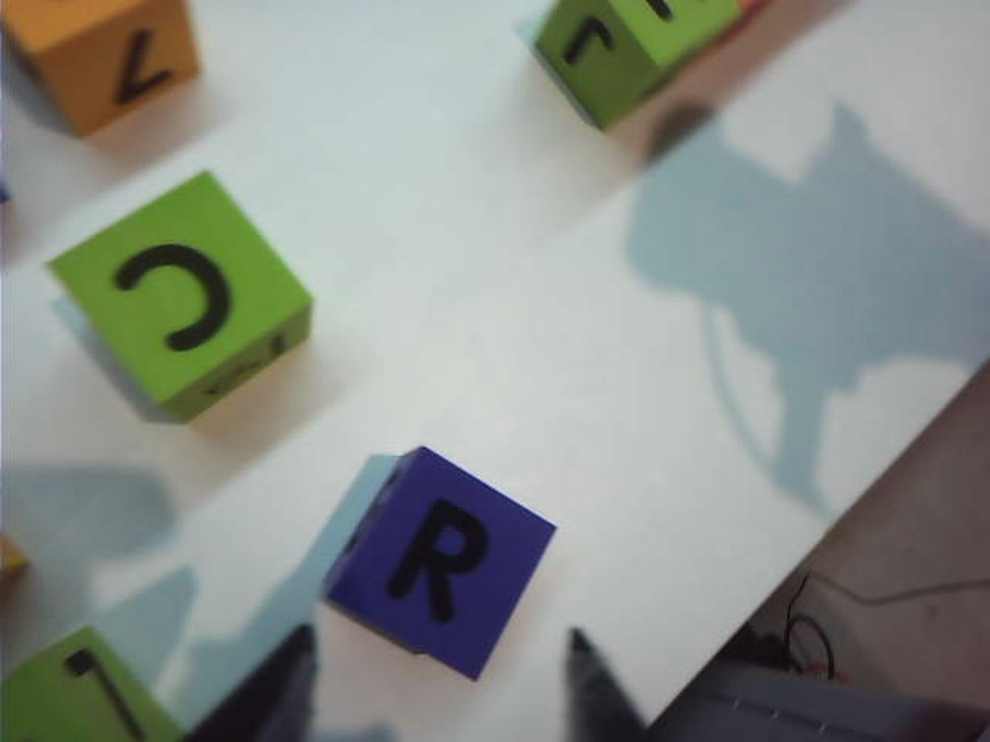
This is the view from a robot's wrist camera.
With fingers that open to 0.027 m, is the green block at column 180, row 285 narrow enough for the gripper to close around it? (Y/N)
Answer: N.
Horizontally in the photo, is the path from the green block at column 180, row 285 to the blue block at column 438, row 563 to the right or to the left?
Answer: right
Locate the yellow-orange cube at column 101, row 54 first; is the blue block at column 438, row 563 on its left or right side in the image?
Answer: right
